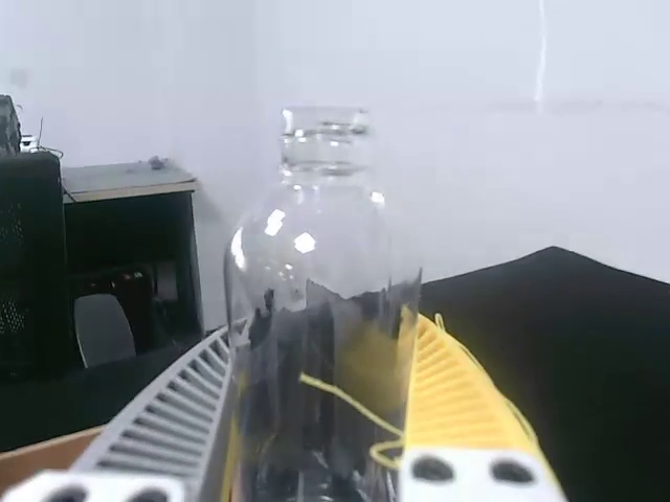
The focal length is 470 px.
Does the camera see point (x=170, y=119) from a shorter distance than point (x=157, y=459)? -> Nope.
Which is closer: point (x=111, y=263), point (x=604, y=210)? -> Point (x=604, y=210).
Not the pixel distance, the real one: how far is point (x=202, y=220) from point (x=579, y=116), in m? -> 1.18 m.
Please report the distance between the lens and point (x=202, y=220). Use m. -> 1.55 m.
